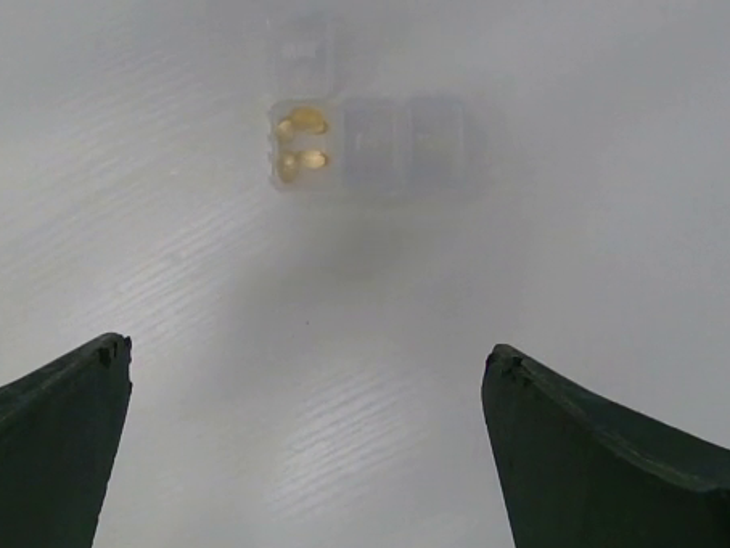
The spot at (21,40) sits 27 cm from the camera.
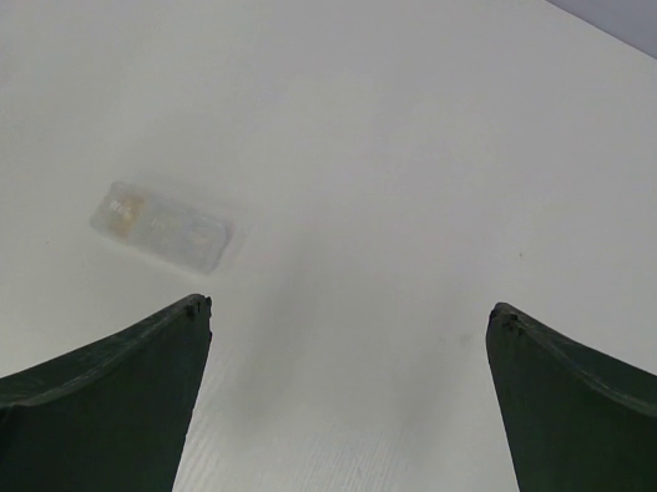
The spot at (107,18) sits 42 cm from the camera.
